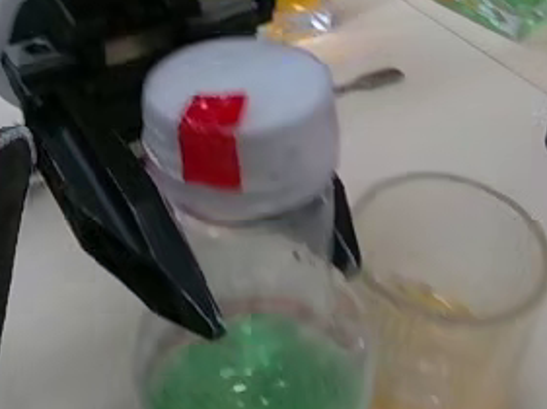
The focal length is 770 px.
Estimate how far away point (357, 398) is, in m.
0.184
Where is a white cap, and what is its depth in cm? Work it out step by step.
Position in the image: (240, 110)
Opposite edges: (145, 129), (337, 129)
Apparent size = 337 - 145 = 192 px
Physical size ~ 4.0 cm
Distance = focal length * physical size / apparent size = 770 * 4.0 / 192 = 16.0 cm
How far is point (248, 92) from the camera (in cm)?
15.6
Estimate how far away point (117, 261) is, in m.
0.179
